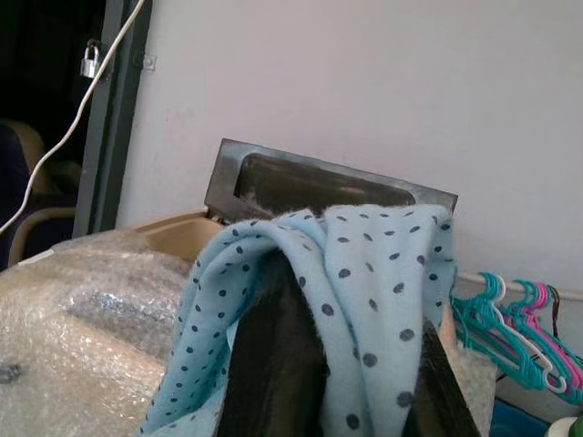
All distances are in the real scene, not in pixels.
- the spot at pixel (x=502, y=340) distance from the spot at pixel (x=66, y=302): 0.579 m
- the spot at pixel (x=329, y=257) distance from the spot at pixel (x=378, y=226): 0.016 m
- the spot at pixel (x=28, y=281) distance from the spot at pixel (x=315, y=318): 0.406 m
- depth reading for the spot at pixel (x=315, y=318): 0.060 m
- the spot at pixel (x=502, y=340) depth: 0.561 m
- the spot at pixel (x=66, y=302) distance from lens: 0.342 m
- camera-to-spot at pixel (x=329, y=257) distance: 0.067 m
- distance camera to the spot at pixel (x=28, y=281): 0.365 m
